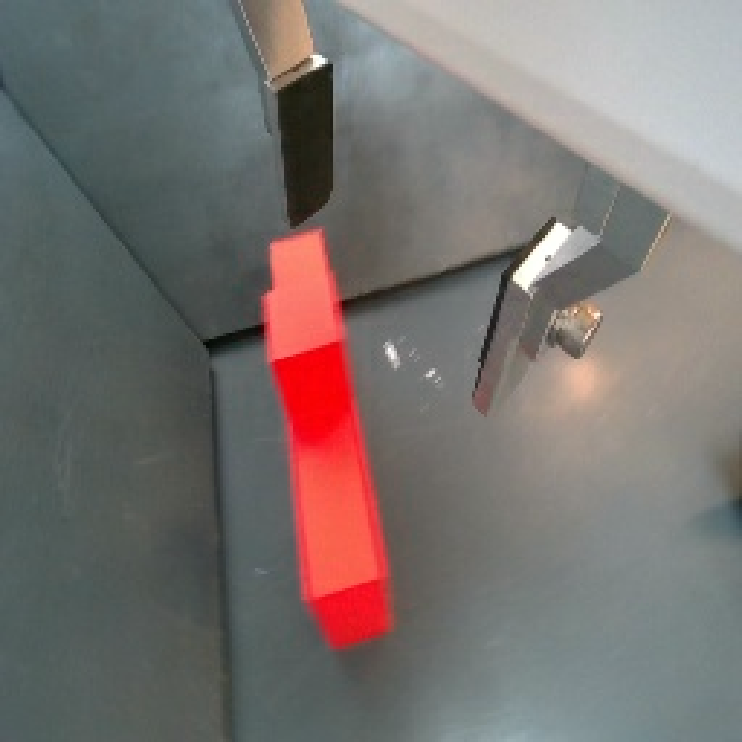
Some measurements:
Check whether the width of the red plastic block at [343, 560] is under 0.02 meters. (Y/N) N
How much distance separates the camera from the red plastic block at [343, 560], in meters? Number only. 0.178
